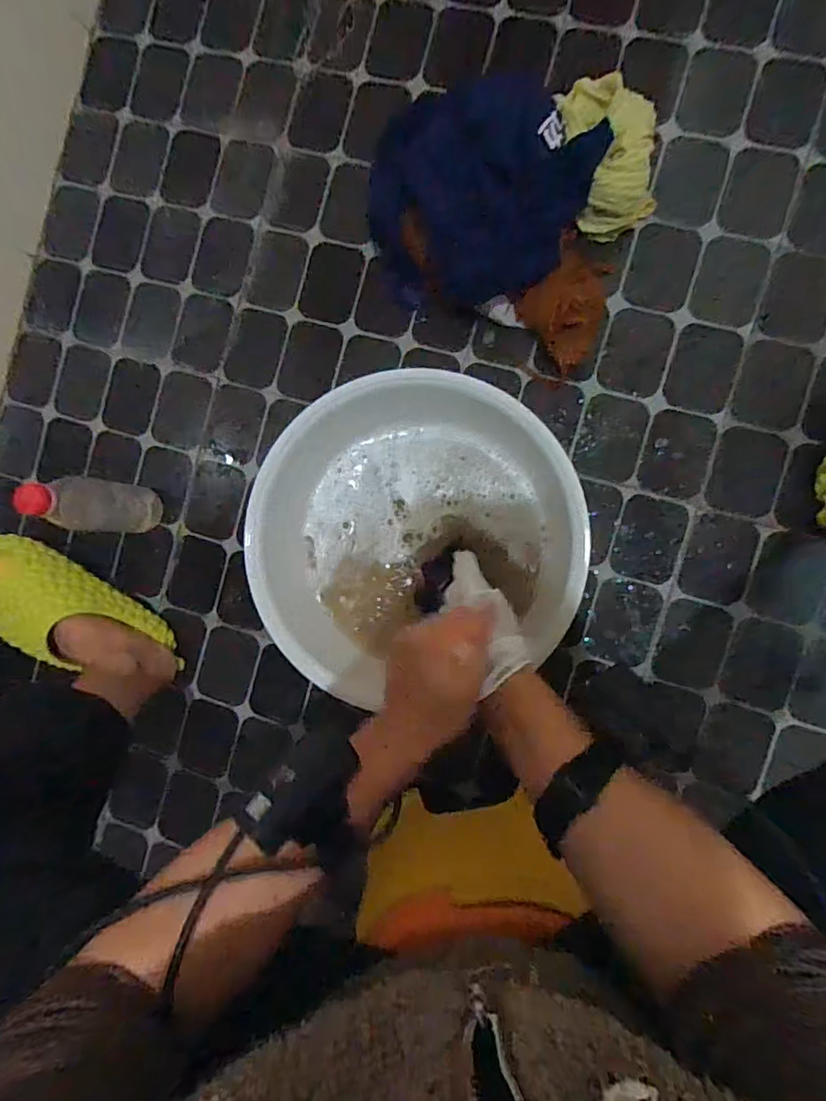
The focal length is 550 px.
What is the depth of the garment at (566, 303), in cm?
59.9
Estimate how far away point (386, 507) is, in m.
0.54
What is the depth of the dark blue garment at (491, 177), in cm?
60.9
